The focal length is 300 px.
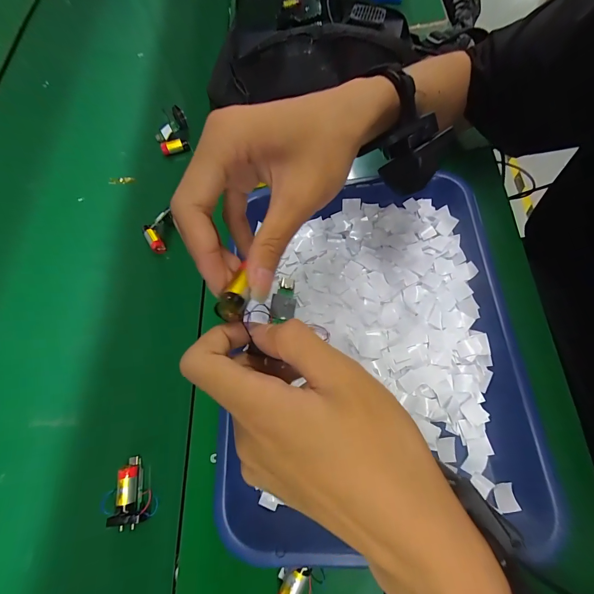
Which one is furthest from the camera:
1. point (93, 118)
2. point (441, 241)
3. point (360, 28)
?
point (93, 118)

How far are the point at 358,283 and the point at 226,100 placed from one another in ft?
1.02

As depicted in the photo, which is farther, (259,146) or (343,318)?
(343,318)

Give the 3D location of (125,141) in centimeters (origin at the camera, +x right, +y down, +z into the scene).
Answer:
(-81.6, -74.2, 143.5)

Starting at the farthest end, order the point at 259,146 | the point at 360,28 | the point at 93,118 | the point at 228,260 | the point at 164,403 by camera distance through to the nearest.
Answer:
the point at 93,118 → the point at 164,403 → the point at 360,28 → the point at 228,260 → the point at 259,146

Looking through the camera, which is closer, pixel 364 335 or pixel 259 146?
pixel 259 146

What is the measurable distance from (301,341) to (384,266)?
18.4cm

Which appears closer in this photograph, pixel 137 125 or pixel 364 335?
pixel 364 335

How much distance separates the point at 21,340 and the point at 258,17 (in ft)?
3.81

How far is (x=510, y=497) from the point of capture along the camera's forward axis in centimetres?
22.9

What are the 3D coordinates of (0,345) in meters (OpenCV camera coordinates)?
(-0.950, 0.155, 0.966)

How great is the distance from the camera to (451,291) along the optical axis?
0.933 ft

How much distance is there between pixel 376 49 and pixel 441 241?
0.925 ft

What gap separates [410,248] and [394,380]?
133 millimetres

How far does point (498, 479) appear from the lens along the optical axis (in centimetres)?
23.9

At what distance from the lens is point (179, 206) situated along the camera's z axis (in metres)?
0.14

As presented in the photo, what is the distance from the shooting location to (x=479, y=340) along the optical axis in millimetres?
264

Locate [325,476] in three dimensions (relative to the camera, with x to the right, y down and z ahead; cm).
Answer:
(1.1, 7.2, 12.0)

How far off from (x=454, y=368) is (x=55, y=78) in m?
1.63

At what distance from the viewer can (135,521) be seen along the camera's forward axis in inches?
10.02

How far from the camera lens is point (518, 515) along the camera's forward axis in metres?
0.22

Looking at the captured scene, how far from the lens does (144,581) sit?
304 millimetres

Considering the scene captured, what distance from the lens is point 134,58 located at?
113.2 cm
